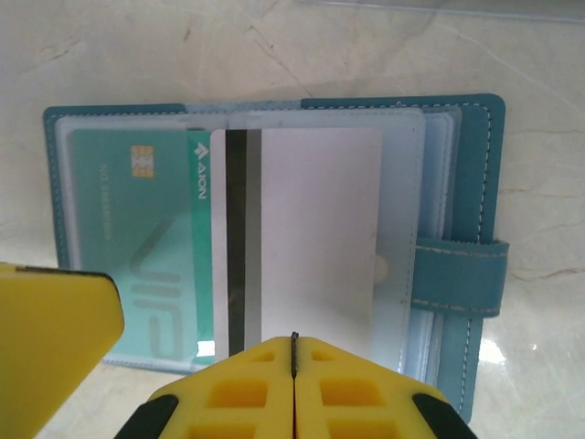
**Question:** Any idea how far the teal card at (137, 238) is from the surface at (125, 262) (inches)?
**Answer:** It comes to 0.4in.

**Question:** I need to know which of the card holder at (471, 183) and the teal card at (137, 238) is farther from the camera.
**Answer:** It would be the teal card.

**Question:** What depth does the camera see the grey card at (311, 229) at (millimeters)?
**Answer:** That's 109mm.

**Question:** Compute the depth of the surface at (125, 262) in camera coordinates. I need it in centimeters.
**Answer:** Somewhere near 13.4cm.

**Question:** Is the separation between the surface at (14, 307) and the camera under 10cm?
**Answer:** Yes.

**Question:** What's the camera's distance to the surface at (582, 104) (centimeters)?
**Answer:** Depth: 9.6cm.

